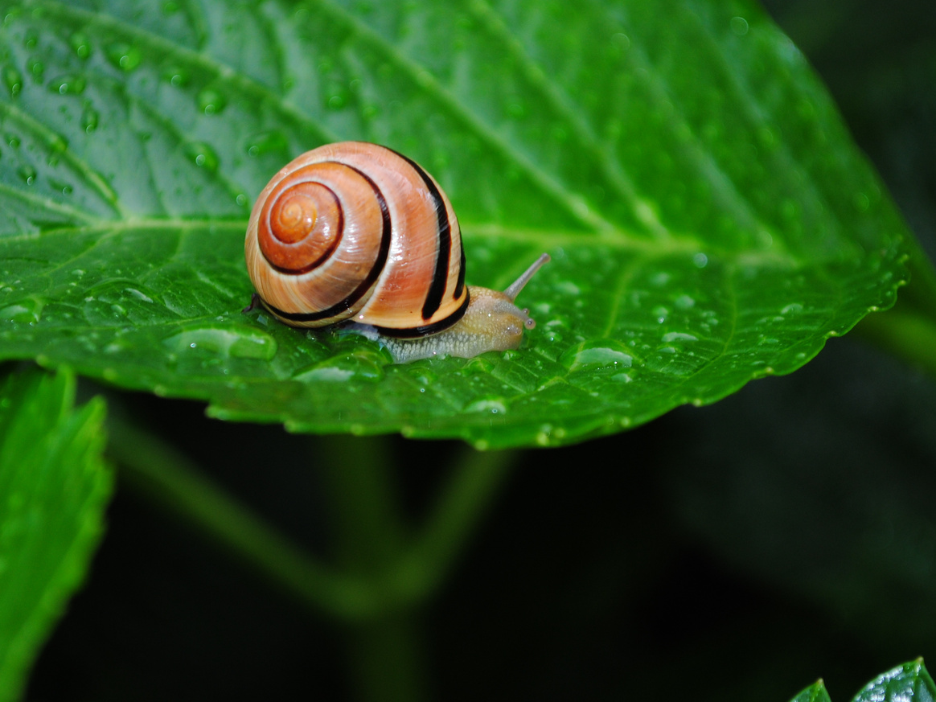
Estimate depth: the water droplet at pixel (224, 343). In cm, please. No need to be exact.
Depth: 12 centimetres.
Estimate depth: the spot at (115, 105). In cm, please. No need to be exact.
Depth: 13 centimetres.
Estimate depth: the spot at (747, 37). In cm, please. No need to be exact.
Depth: 16 centimetres.
